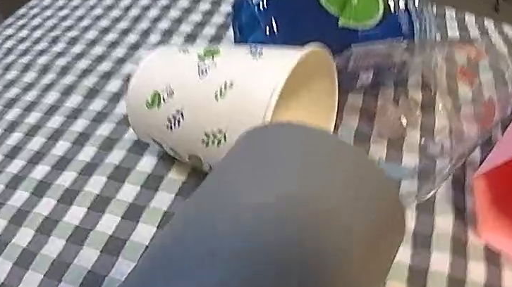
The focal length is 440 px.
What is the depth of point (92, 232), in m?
0.20
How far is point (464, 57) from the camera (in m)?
0.18
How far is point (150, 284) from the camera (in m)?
0.10
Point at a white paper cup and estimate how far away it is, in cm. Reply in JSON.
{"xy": [192, 100], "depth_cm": 17.2}
